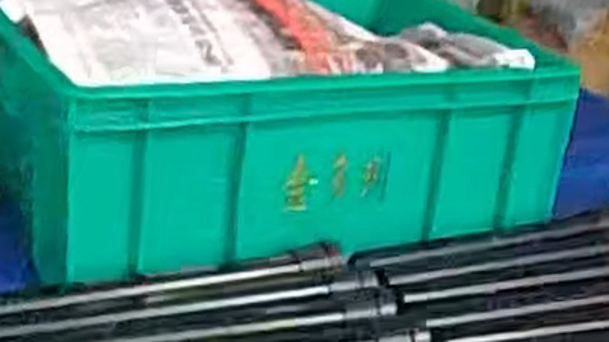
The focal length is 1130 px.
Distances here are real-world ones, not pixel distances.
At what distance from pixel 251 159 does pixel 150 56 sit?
9.1 centimetres

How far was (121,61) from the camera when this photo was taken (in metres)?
0.723

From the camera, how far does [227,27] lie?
0.801 meters

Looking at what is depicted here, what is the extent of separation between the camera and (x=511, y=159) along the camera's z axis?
0.839 m

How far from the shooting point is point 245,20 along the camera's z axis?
32.24 inches

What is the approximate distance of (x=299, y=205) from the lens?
775 millimetres

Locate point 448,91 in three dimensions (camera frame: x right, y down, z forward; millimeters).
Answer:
(100, -56, 784)

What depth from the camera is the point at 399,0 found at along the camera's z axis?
1028mm

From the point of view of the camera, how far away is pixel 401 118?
2.566 feet

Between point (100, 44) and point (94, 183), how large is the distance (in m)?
0.100

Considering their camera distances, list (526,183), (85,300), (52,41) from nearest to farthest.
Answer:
(85,300), (52,41), (526,183)

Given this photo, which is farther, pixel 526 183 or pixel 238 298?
pixel 526 183

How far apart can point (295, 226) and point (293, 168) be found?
0.147ft

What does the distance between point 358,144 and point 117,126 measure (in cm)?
17.2

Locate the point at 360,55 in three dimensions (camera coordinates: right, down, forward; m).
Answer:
(0.041, -0.085, 0.828)

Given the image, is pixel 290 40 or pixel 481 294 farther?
pixel 290 40

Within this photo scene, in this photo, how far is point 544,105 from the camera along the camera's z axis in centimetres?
82.9

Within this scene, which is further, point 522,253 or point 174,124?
point 522,253

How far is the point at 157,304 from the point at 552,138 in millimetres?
332

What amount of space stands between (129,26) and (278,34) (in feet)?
0.360

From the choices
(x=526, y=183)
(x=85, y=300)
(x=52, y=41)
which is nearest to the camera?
(x=85, y=300)

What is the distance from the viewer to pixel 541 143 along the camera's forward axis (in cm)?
84.2

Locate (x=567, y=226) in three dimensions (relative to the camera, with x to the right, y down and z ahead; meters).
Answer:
(0.197, 0.041, 0.836)
